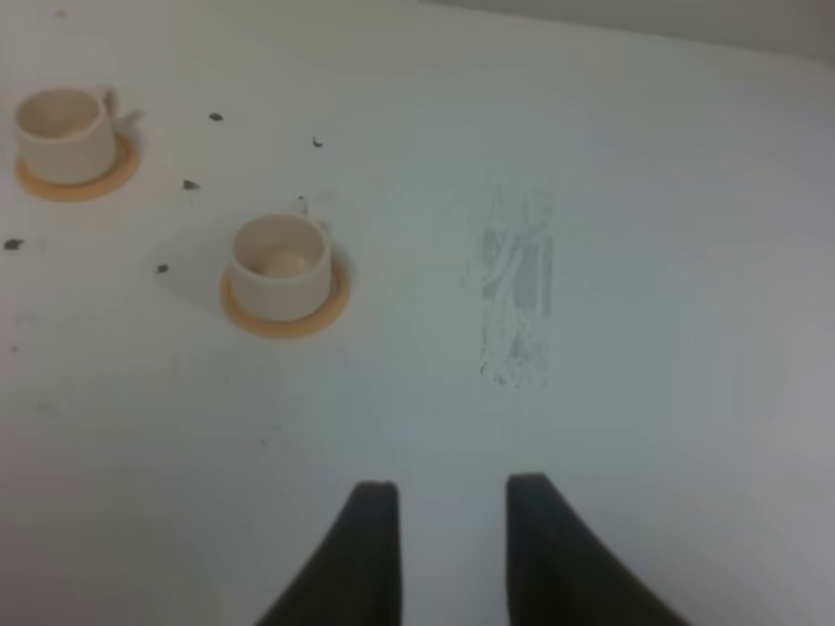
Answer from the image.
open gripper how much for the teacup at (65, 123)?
2.2 inches
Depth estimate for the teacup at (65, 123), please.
20.2 inches
